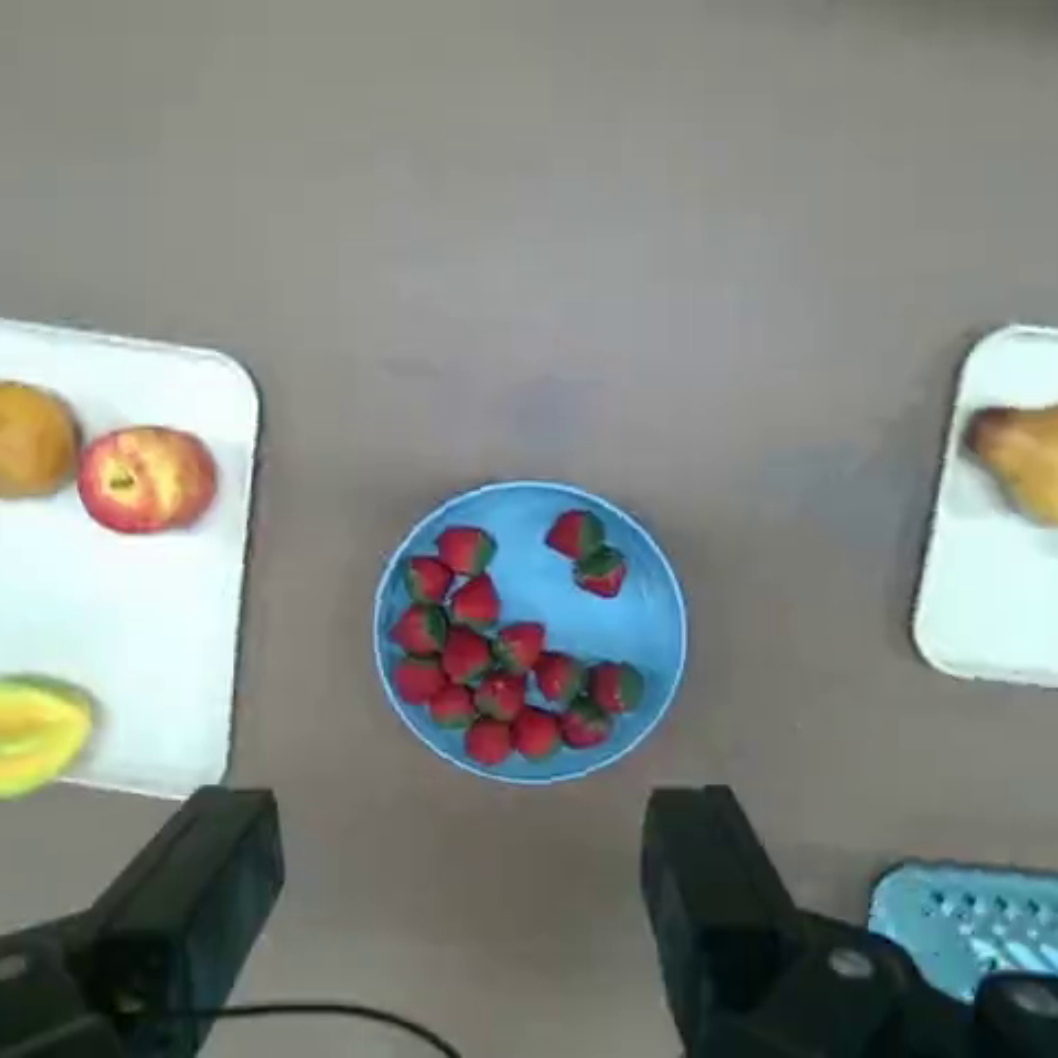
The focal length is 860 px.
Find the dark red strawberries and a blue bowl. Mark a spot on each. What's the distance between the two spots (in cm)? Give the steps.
Dark red strawberries: at (472, 655), depth ≈ 53.9 cm
Blue bowl: at (523, 541), depth ≈ 55.1 cm
Gap across the image ≈ 7.9 cm
Depth gap = 55.1 - 53.9 = 1.2 cm
Distance = √(gap across the image² + depth gap²) = √(7.9² + 1.2²) = 8.0 cm
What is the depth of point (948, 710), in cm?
56.3
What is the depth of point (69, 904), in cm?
61.6
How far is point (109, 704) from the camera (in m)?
0.587
